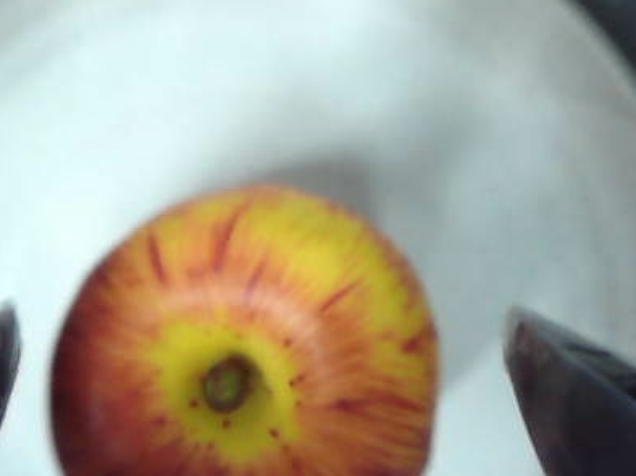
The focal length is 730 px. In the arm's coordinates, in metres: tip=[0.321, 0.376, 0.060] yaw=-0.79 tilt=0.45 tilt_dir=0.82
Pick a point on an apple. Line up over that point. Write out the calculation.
Apple: at (244, 365)
Where the gripper would land: (265, 327)
Gap right in the picture ≈ -0.003 m
Gap up in the picture ≈ -0.003 m
Picture right, in the arm's axes = (cos(yaw), sin(yaw)) = (cos(-0.79), sin(-0.79)) = (0.704, -0.710)
Picture up, in the arm's axes = (-sin(yaw), cos(yaw)) = (0.710, 0.704)
Move = gap right × picture right + gap up × picture up = -0.003 × (0.704, -0.710) + (-0.003) × (0.710, 0.704) = (-0.004, 0.000) m
New position = tip + move = (0.321, 0.376) + (-0.004, 0.000) = (0.317, 0.376) m
Length of the move = √((-0.004)² + 0.000²) = 0.004 m
Already lined up (within 0.02 m)? 0.004 < 0.02, so yes
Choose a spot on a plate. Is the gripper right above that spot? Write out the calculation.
Plate: at (154, 34)
Where the gripper would land: (265, 327)
Gap right in the picture ≈ -0.027 m
Gap up in the picture ≈ 0.064 m
Picture right, in the arm's axes = (cos(yaw), sin(yaw)) = (cos(-0.79), sin(-0.79)) = (0.704, -0.710)
Picture up, in the arm's axes = (-sin(yaw), cos(yaw)) = (0.710, 0.704)
Move = gap right × picture right + gap up × picture up = -0.027 × (0.704, -0.710) + 0.064 × (0.710, 0.704) = (0.026, 0.064) m
New position = tip + move = (0.321, 0.376) + (0.026, 0.064) = (0.347, 0.440) m
Length of the move = √(0.026² + 0.064²) = 0.069 m
Lined up (within 0.02 m)? 0.069 ≥ 0.02, so no
